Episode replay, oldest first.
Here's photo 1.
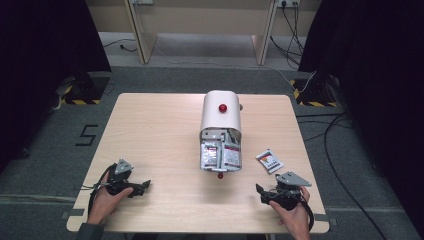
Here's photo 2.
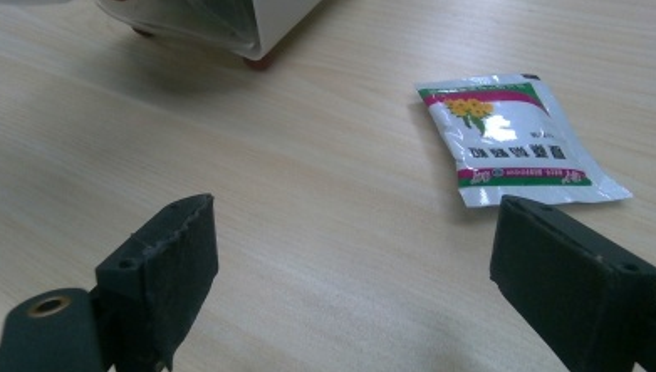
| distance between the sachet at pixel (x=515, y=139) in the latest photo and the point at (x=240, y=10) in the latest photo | 14 cm |
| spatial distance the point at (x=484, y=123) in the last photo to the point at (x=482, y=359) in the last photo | 10 cm |
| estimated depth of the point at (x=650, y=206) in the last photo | 15 cm |
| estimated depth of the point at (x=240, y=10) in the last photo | 17 cm |
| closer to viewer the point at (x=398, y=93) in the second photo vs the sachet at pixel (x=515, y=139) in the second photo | the sachet at pixel (x=515, y=139) in the second photo |
